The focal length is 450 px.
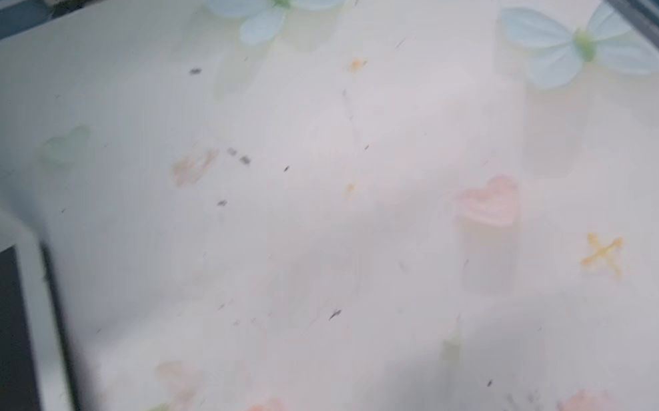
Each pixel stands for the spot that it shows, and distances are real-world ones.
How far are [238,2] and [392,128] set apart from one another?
0.630ft

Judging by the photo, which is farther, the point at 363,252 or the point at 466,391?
the point at 363,252

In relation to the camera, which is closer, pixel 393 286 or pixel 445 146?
pixel 393 286

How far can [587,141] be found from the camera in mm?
258

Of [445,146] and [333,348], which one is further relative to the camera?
[445,146]

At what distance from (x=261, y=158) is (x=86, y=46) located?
20.8 centimetres

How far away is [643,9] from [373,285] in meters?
0.339

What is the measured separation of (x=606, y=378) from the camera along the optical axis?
0.611ft

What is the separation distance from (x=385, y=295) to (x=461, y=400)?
0.065 meters

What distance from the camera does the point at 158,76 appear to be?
0.388 metres

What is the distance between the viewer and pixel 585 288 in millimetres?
211

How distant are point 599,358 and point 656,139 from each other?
0.139 m

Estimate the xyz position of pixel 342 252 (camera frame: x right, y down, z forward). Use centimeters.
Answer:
(0.9, 2.6, 26.2)

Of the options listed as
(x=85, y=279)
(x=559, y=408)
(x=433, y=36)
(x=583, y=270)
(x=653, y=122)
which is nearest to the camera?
(x=559, y=408)

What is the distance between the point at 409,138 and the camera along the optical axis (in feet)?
0.963

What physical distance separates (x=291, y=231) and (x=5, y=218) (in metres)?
0.183

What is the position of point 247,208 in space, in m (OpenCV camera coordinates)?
(-0.047, 0.003, 0.297)

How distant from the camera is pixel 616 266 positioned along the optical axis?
21.3 cm

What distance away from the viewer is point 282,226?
282 millimetres

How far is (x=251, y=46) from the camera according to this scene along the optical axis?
0.381m

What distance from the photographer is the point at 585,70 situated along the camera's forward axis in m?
0.288

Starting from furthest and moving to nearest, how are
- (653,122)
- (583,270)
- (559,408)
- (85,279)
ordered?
(85,279)
(653,122)
(583,270)
(559,408)

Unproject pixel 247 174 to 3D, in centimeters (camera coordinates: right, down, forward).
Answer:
(-4.9, -1.7, 31.2)
